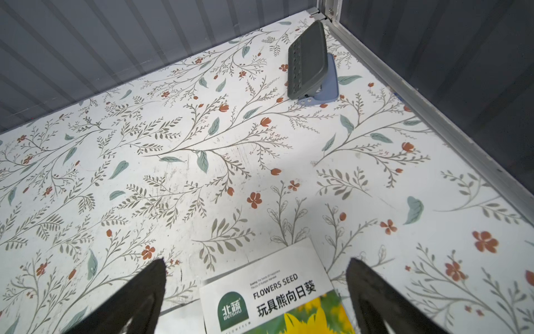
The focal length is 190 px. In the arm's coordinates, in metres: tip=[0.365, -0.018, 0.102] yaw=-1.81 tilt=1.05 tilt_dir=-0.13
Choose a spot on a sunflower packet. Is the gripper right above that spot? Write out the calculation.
Sunflower packet: pixel (277, 296)
Spot straight below the gripper: (277, 280)
Offset right in the picture ≈ -0.002 m
Offset up in the picture ≈ -0.011 m
Picture right, in the arm's axes = (cos(yaw), sin(yaw)) = (cos(-1.81), sin(-1.81)) = (-0.237, -0.972)
Picture up, in the arm's axes = (-sin(yaw), cos(yaw)) = (0.972, -0.237)
Move = offset right × picture right + offset up × picture up = -0.002 × (-0.237, -0.972) + (-0.011) × (0.972, -0.237) = (-0.010, 0.005) m
Target = tip + move = (0.365, -0.018) + (-0.010, 0.005) = (0.355, -0.013) m
Length of the move = √((-0.010)² + 0.005²) = 0.011 m
Lined up (within 0.02 m)? 0.011 < 0.02, so yes
